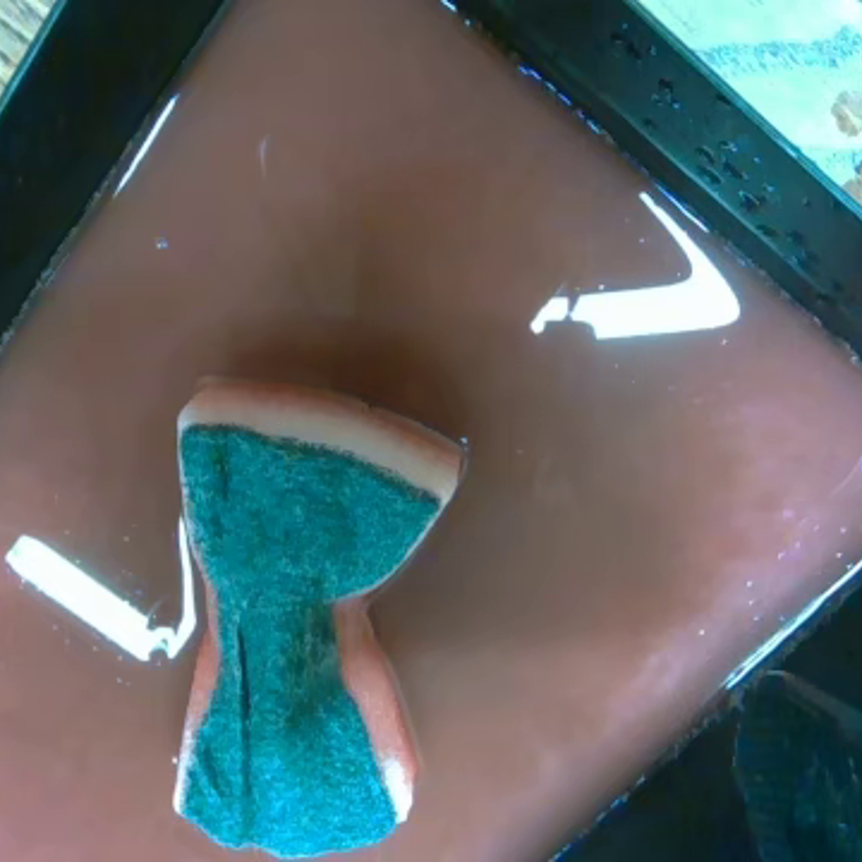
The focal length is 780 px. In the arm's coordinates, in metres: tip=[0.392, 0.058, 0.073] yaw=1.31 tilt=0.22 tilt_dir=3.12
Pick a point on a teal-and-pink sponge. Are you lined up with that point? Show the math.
Teal-and-pink sponge: at (293, 626)
Spot straight below the gripper: (374, 552)
Error right in the image ≈ -0.016 m
Error up in the image ≈ -0.016 m
Image right, in the arm's axes = (cos(yaw), sin(yaw)) = (cos(1.31), sin(1.31)) = (0.258, 0.966)
Image up, in the arm's axes = (-sin(yaw), cos(yaw)) = (-0.966, 0.258)
Move = error right × image right + error up × image up = -0.016 × (0.258, 0.966) + (-0.016) × (-0.966, 0.258) = (0.011, -0.020) m
Target = tip + move = (0.392, 0.058) + (0.011, -0.020) = (0.403, 0.038) m
Distance to move = √(0.011² + (-0.020)²) = 0.023 m
Lined up (within 0.02 m)? 0.023 ≥ 0.02, so no
